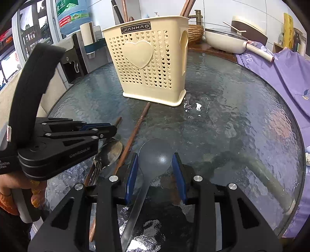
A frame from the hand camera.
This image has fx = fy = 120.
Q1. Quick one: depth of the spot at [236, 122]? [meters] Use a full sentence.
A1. Seen from the camera, the spot at [236, 122] lies at a depth of 0.178 meters.

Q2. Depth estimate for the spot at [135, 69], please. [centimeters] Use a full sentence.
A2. The range from the camera to the spot at [135, 69] is 19.3 centimeters.

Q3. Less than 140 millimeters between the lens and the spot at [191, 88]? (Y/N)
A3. N

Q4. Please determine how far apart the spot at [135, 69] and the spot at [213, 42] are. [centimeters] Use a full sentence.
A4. Between the spot at [135, 69] and the spot at [213, 42], the distance is 61.3 centimeters.

